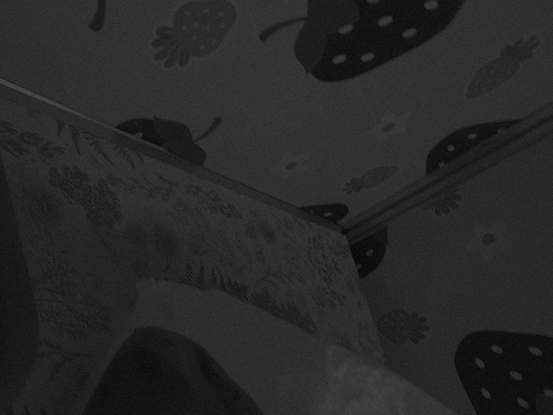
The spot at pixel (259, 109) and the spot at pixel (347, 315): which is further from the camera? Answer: The spot at pixel (347, 315).
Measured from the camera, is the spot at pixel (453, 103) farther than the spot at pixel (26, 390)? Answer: Yes.
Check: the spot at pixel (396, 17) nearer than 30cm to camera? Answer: No.
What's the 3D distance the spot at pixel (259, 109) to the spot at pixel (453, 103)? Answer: Approx. 29.4cm.
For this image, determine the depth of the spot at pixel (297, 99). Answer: Approx. 59.3cm.
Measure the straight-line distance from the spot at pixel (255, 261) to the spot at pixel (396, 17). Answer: Approx. 31.4cm.
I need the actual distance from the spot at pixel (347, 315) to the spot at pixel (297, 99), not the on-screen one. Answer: Approx. 34.1cm.
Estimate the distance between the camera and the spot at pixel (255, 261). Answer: Approx. 59.5cm.
